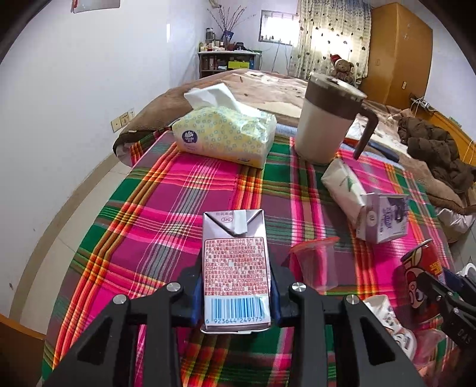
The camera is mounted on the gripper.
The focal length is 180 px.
Prompt: Width of the small drink carton seen at (x=236, y=268) please.
Response: Approximately 1.4 in.

Prompt: How far from the camera would you say the lidded mug seen at (x=327, y=119) is?
Response: 7.9 in.

Prompt: Estimate, in the real 3D scene, the distance from the lidded mug seen at (x=327, y=119) to the tissue pack seen at (x=226, y=134).
Response: My estimate is 5.4 in.

Prompt: So which is further, the tissue pack seen at (x=226, y=134) or the small white tissue packet seen at (x=342, y=185)?
Response: Farther: the tissue pack

